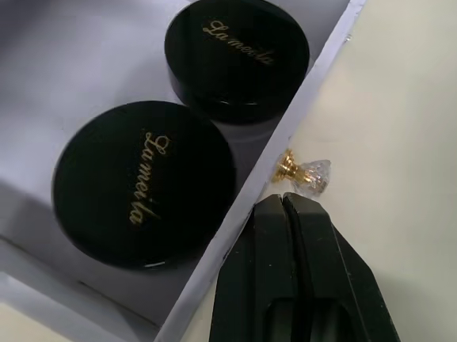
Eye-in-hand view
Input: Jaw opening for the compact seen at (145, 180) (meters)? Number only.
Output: 0.05
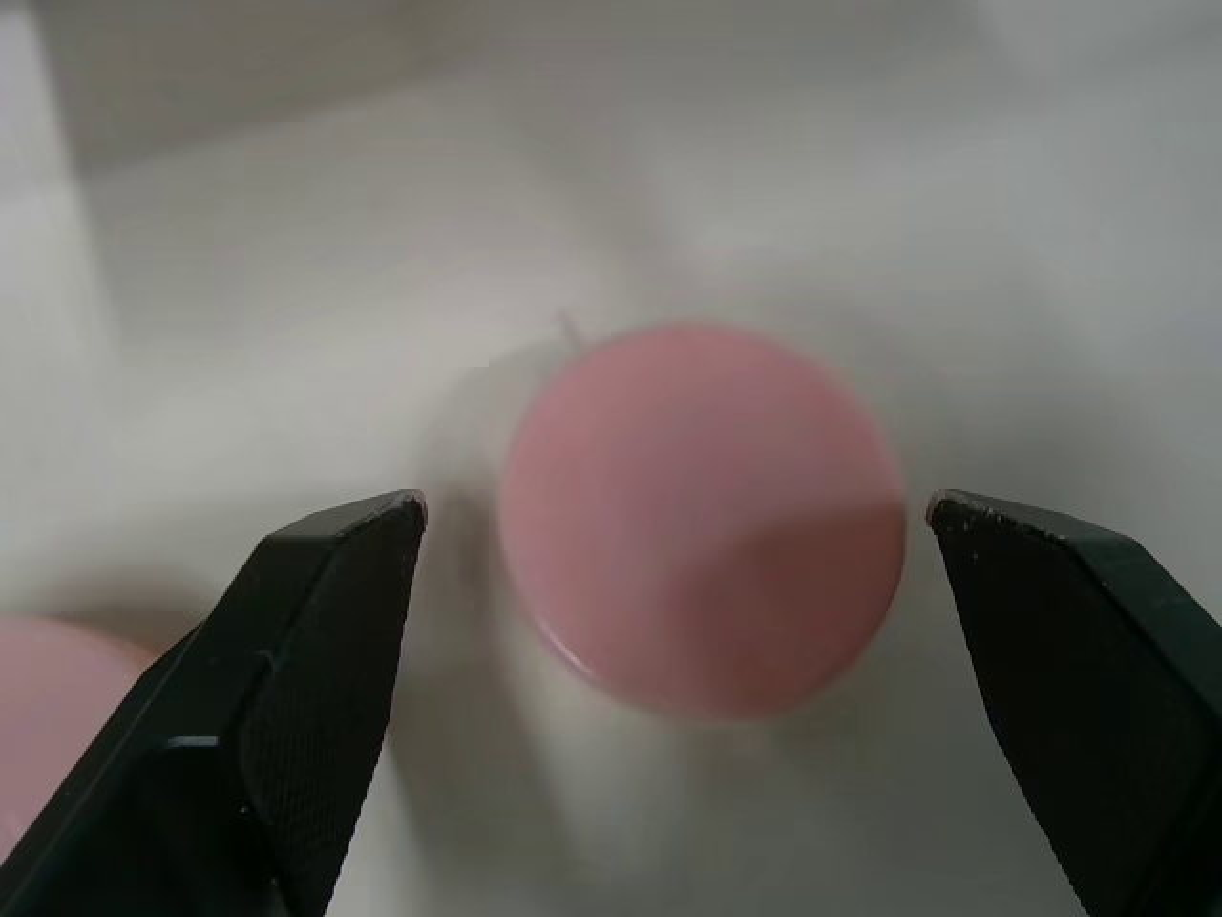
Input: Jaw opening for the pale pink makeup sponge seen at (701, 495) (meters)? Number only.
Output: 0.05
